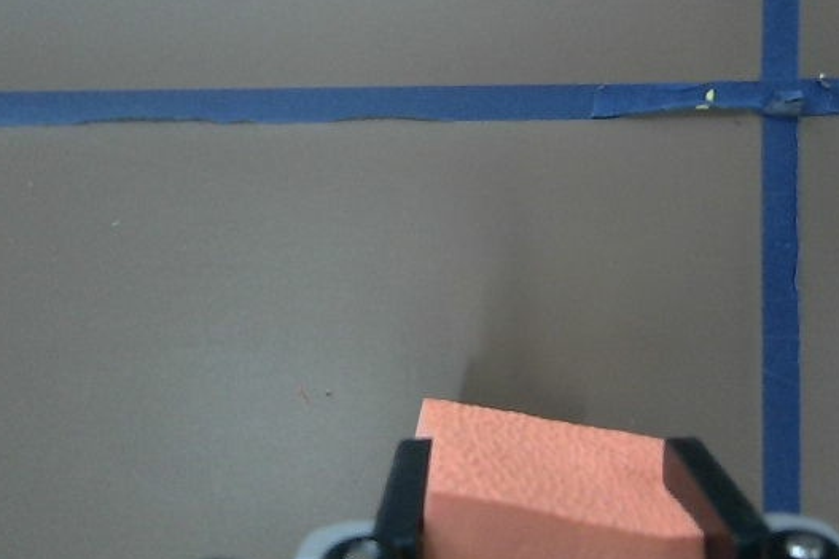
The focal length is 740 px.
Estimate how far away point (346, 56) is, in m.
0.204
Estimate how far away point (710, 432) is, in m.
0.196
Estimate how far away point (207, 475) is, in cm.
20.0
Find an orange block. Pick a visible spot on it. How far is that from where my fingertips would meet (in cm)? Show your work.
Where the fingertips would meet: at (551, 482), depth ≈ 16.0 cm
Orange block: at (540, 505), depth ≈ 14.0 cm
Forward = object depth - fingertip depth = 14.0 - 16.0 = -2.0 cm
Right of the fingertips ≈ -0.3 cm
Down from the fingertips ≈ -0.3 cm
Total distance = √(forward² + right² + down²) = √((-2.0)² + (-0.3)² + (-0.3)²) = 2.0 cm
